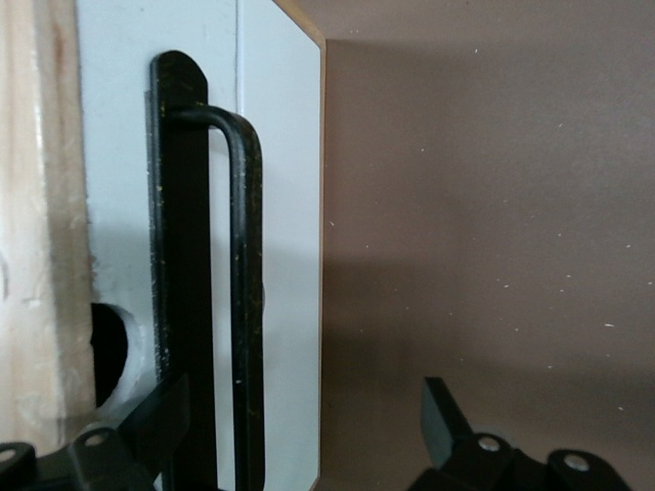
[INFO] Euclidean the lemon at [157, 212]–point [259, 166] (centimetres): Not in this picture
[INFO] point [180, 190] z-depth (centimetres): 15
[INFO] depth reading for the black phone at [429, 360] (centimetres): No black phone in this image
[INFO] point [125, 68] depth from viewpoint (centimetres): 13
